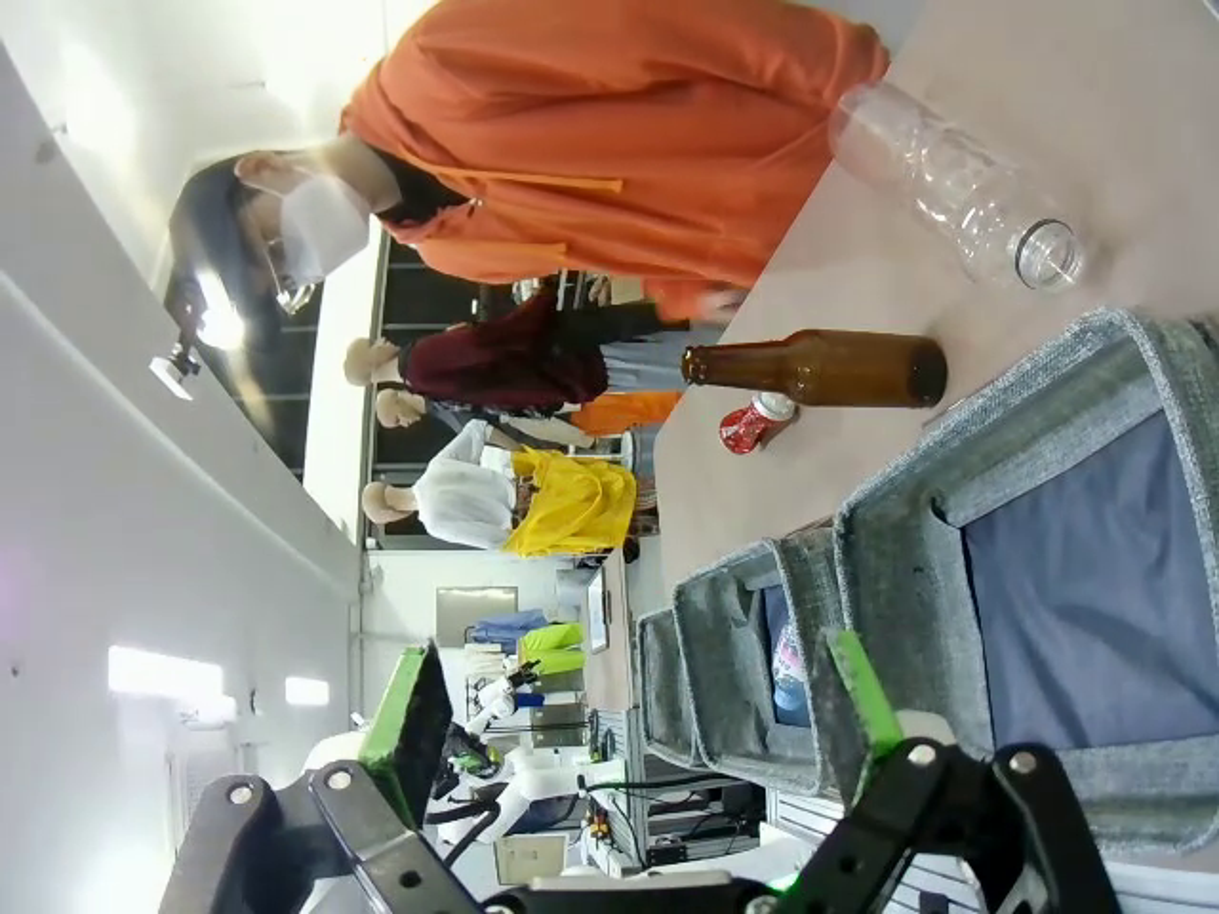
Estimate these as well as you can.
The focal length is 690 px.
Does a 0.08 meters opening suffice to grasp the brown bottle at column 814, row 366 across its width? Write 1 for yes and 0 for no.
1
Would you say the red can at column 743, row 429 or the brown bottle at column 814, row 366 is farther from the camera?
The red can
